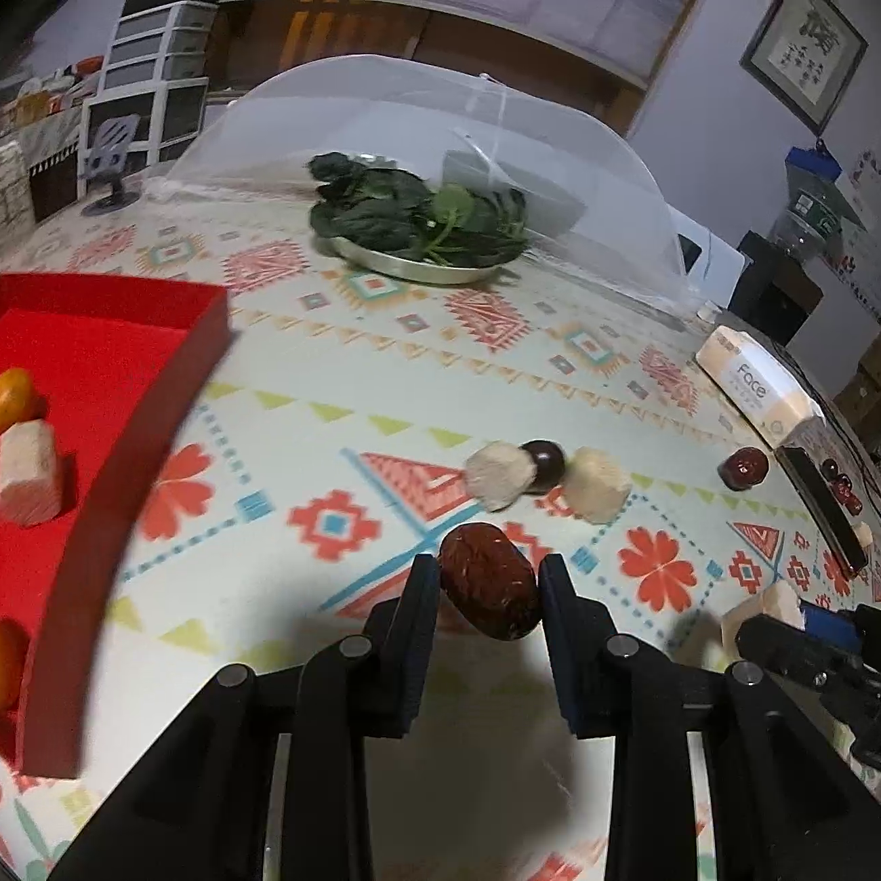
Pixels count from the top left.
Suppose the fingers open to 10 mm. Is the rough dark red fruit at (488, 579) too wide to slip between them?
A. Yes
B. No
A
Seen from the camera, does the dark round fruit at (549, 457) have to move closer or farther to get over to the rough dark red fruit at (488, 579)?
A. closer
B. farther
A
